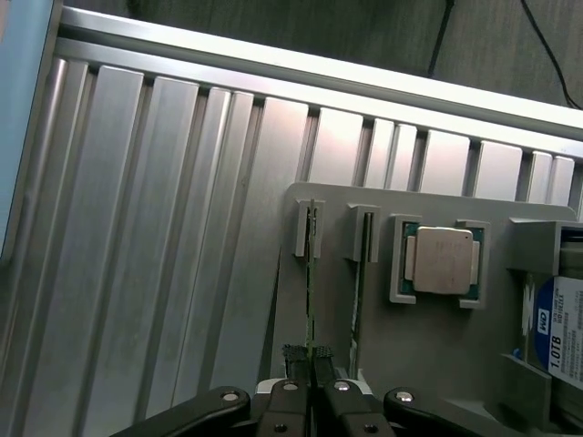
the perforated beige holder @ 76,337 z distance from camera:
no perforated beige holder visible
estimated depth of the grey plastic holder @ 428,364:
246 millimeters
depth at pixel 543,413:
212 millimeters
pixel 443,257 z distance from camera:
235 millimeters
